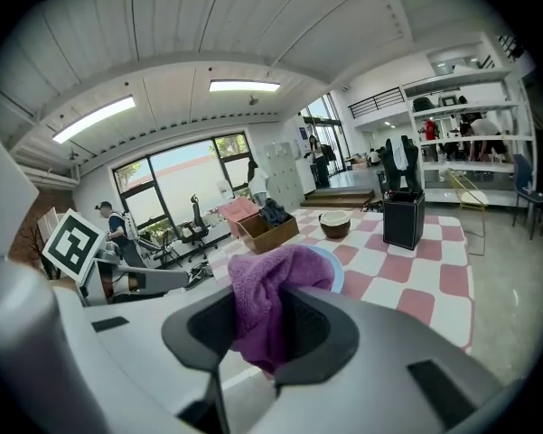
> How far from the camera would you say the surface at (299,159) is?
383.6 cm
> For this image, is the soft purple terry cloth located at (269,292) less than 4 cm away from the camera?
no
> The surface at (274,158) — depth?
324.3 cm
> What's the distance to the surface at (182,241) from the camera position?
235.7 cm
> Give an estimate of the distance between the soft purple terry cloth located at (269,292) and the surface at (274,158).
350.4 cm
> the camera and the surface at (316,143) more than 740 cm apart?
no
